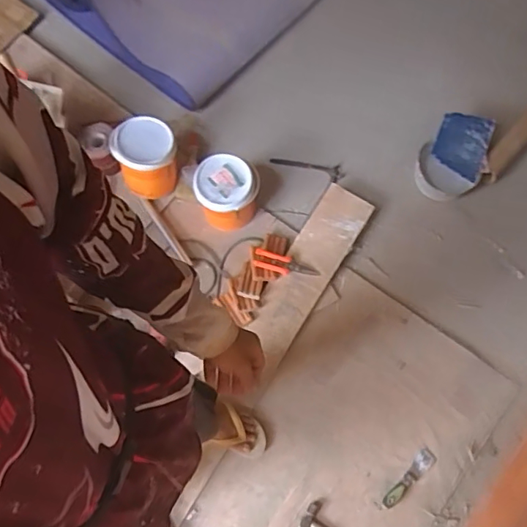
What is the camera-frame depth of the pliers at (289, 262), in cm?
143.5
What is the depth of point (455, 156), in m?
1.499
